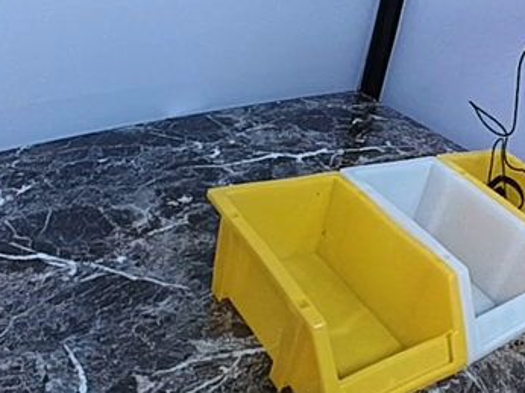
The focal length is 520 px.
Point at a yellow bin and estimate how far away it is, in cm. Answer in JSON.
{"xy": [351, 304], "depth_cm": 40.0}
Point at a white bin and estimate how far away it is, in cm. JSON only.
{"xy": [496, 254], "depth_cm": 41.0}
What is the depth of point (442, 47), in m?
0.788
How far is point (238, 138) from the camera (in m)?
0.626
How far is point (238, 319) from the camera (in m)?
0.374
